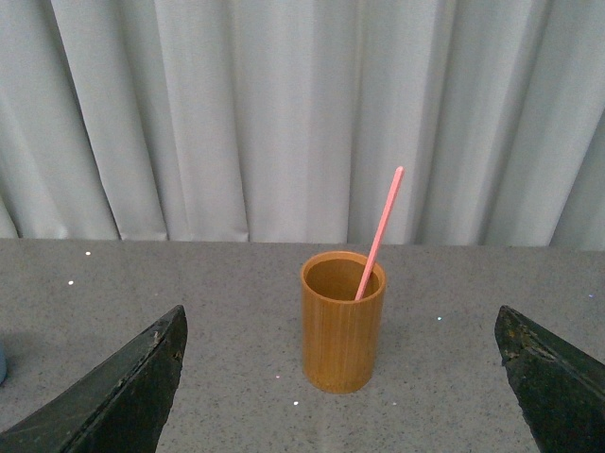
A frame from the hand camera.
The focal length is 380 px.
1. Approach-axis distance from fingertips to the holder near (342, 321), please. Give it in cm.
18.0
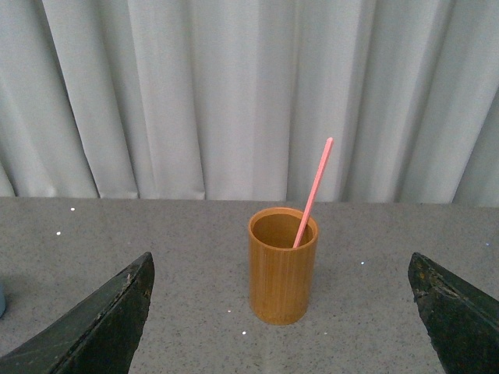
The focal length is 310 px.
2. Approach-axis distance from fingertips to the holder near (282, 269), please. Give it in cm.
18.1
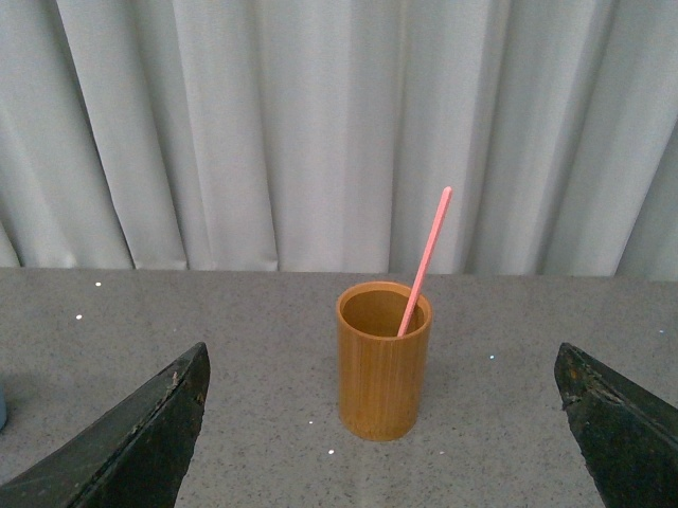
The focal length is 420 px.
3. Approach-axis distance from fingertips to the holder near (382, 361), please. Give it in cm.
18.1
